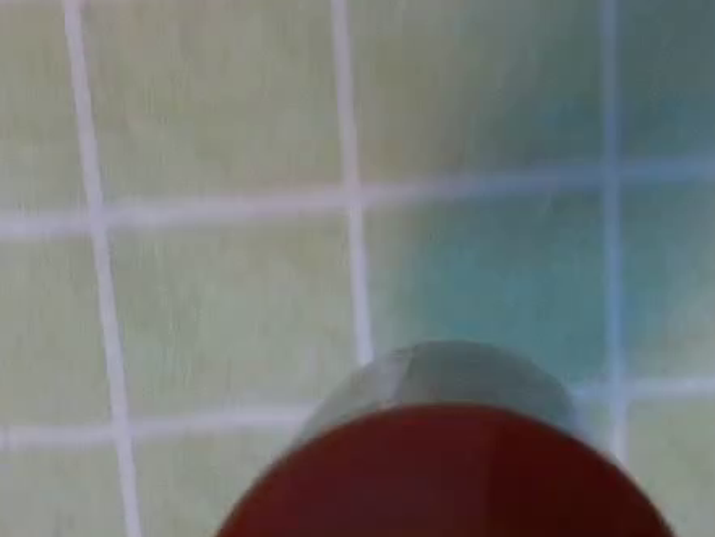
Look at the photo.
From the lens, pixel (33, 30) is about 27.1 centimeters away.
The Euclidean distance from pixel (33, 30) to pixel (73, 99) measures 1.4 centimeters.
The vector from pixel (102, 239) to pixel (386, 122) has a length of 5.8 centimeters.
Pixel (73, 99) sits 27.3 centimeters from the camera.
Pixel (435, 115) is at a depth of 27.1 centimeters.
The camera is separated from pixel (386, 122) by 27.1 centimeters.
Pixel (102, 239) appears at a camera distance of 27.9 centimeters.
